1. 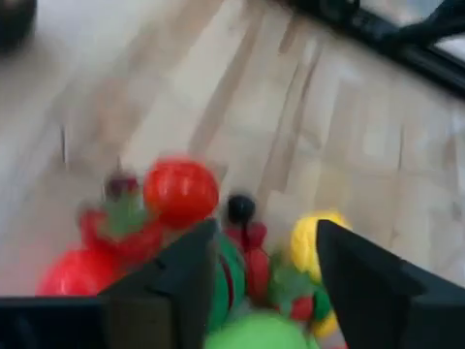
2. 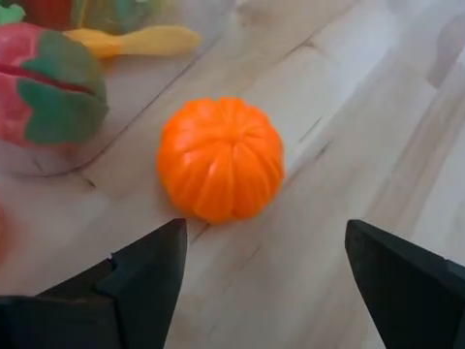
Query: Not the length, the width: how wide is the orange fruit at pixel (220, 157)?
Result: approximately 4.9 cm
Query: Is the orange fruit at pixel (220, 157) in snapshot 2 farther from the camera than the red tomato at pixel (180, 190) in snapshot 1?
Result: no
